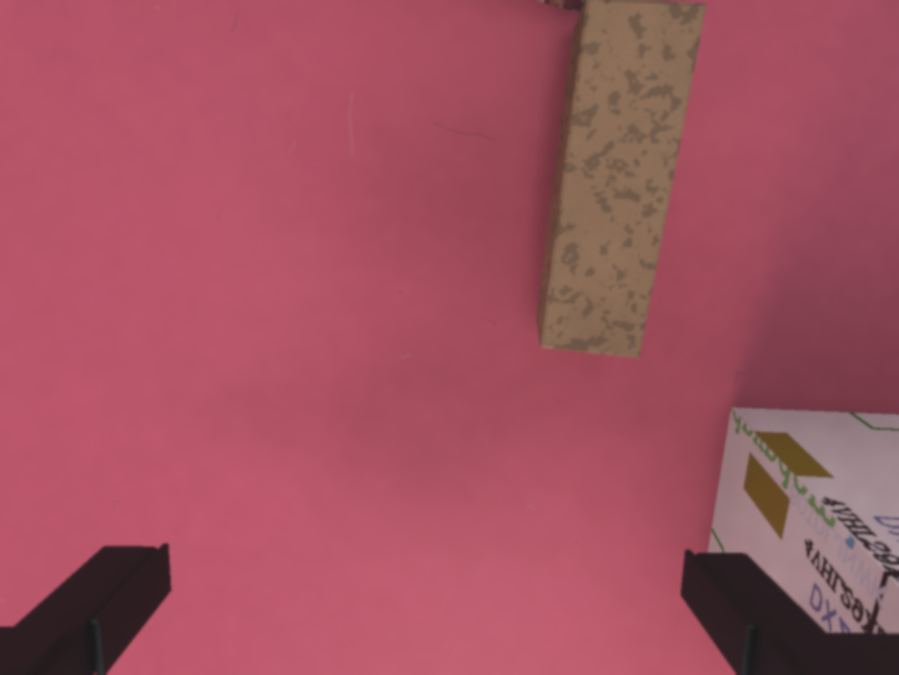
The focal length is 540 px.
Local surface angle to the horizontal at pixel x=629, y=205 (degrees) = 0
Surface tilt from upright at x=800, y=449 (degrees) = 0
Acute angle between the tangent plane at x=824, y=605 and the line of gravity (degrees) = 0
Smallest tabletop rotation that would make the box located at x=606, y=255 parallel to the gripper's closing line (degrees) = 87
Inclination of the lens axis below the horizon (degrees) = 72
